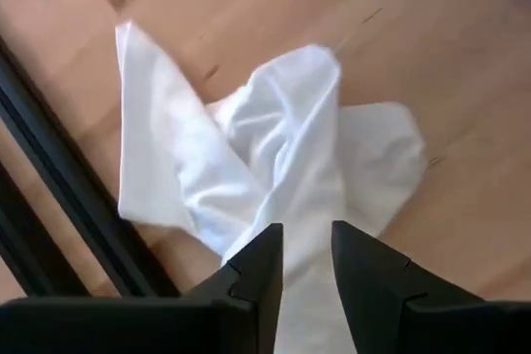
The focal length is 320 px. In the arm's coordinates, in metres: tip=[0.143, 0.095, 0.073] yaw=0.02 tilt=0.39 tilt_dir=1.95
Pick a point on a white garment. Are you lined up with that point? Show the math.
White garment: at (256, 160)
Spot straight below the gripper: (309, 219)
Error right in the image ≈ -0.027 m
Error up in the image ≈ 0.031 m
Image right, in the arm's axes = (cos(yaw), sin(yaw)) = (cos(0.02), sin(0.02)) = (1.000, 0.020)
Image up, in the arm's axes = (-sin(yaw), cos(yaw)) = (-0.020, 1.000)
Move = error right * image right + error up * image up = -0.027 * (1.000, 0.020) + 0.031 * (-0.020, 1.000) = (-0.028, 0.030) m
New position = tip + move = (0.143, 0.095) + (-0.028, 0.030) = (0.115, 0.125) m
Length of the move = sqrt((-0.028)^2 + 0.030^2) = 0.041 m
Lined up (within 0.02 m)? 0.041 >= 0.02, so no
